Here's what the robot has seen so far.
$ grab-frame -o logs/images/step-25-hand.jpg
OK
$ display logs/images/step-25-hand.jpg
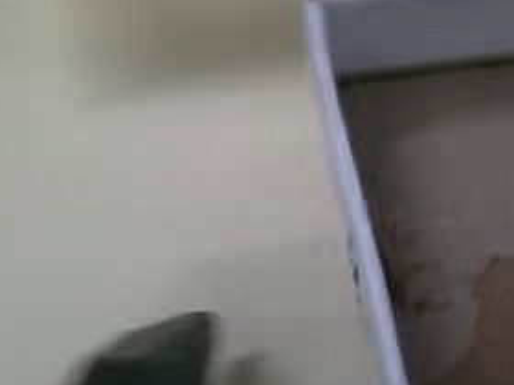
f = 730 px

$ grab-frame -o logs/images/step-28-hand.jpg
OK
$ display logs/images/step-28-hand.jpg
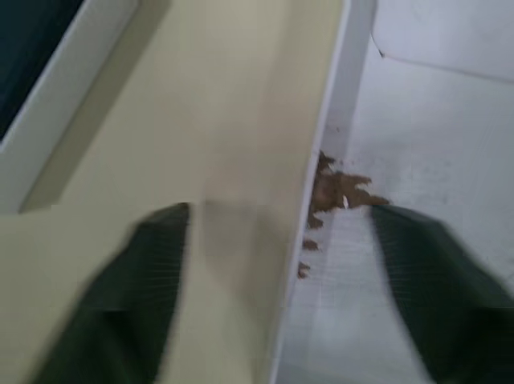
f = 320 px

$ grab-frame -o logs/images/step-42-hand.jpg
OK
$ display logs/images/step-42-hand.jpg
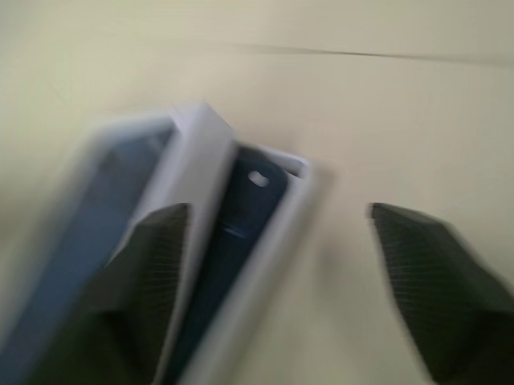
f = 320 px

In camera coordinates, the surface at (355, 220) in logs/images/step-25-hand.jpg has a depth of 9 centimeters.
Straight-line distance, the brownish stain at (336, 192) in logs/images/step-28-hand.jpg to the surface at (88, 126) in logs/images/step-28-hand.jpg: 10 centimeters.
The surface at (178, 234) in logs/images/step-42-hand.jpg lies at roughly 9 centimeters from the camera.
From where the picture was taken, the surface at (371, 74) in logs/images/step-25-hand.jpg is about 12 centimeters away.
